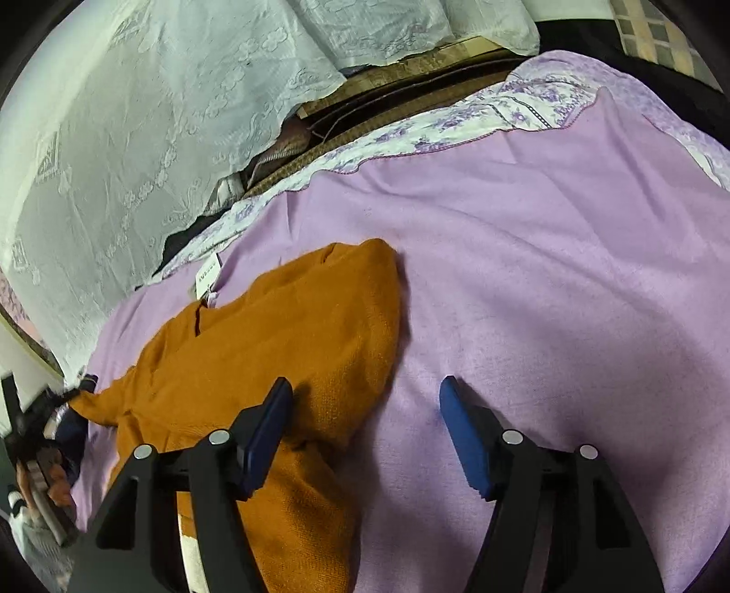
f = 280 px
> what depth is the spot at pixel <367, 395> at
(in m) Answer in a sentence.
Seen from the camera, the spot at pixel <367, 395> lies at a depth of 0.121 m.
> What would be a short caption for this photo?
Gripper over a mustard-brown garment on lilac fabric
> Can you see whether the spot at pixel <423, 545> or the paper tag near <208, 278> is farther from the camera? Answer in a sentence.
Between the spot at pixel <423, 545> and the paper tag near <208, 278>, the more distant from the lens is the paper tag near <208, 278>.
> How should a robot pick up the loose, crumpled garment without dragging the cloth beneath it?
Pinch a raised fold of the garment gently and lift it straight up.
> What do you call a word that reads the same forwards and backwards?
A palindrome
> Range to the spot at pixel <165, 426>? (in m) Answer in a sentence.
From the viewpoint of this photo, the spot at pixel <165, 426> is 0.167 m away.
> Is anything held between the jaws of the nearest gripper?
No, nothing is between them
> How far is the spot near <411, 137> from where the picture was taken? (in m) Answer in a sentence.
From the viewpoint of this photo, the spot near <411, 137> is 0.254 m away.
